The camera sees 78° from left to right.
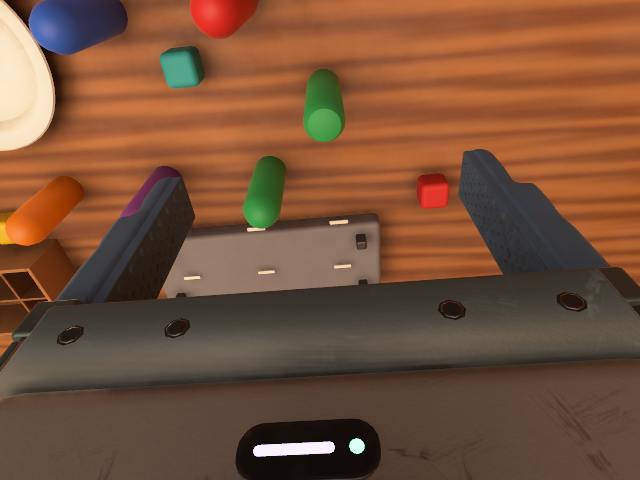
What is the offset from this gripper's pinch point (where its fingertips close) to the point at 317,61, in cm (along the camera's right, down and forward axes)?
(-0.3, -12.1, 15.5)

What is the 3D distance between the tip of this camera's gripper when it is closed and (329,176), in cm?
21.9

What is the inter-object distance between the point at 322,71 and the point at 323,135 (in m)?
0.087

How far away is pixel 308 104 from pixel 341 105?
0.022 meters

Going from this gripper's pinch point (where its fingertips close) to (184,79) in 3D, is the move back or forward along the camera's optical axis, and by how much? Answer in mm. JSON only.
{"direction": "forward", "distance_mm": 139}

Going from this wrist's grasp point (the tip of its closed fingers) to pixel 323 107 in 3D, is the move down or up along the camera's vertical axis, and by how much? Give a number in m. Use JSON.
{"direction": "up", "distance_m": 0.061}

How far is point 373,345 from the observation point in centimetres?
6.6

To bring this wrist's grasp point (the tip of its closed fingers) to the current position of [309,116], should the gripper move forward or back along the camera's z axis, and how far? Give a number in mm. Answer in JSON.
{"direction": "forward", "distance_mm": 90}

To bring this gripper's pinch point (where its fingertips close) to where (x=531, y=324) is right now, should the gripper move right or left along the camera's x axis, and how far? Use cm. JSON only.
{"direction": "right", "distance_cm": 3.5}

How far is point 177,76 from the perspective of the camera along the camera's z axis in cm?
30.0

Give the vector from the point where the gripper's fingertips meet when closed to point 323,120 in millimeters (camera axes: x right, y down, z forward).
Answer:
(1, -53, 89)

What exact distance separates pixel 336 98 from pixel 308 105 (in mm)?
21

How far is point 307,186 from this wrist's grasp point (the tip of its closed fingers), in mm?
224

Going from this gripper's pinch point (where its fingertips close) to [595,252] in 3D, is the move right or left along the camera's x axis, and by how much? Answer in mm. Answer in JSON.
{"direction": "right", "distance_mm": 67}

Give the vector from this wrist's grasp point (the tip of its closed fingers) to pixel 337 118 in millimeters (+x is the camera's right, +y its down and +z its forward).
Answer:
(10, -55, 90)

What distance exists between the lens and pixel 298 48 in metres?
0.312

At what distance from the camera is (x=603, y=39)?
12.11 inches

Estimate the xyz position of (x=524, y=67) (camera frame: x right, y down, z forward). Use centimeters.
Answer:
(16.5, -13.9, 32.0)

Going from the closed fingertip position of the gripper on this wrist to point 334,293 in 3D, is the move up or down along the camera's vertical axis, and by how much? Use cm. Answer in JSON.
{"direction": "down", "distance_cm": 3.3}

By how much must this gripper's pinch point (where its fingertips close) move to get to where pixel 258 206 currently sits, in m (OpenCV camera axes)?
(-0.048, -0.003, 0.140)
